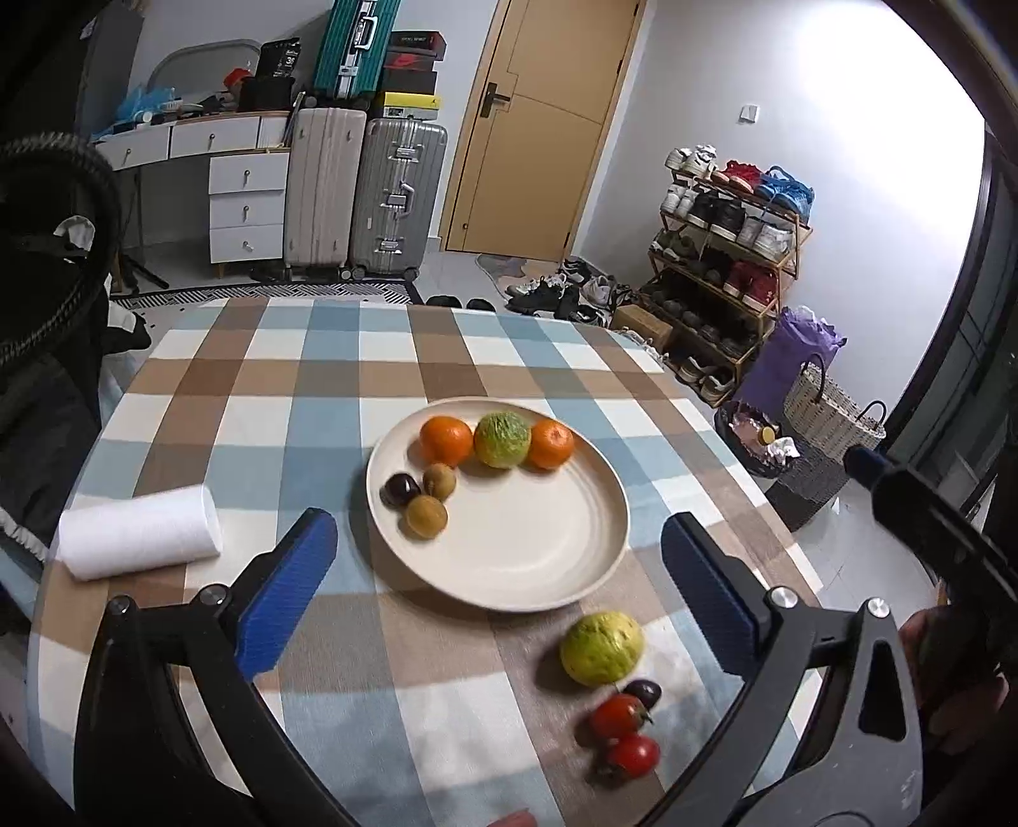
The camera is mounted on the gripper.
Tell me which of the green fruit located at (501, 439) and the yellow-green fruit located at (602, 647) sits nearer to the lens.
The yellow-green fruit
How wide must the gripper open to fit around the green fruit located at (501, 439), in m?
Roughly 0.049 meters
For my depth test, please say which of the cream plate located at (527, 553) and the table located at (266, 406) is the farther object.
The table
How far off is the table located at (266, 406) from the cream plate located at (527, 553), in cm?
Roughly 28.4 centimeters
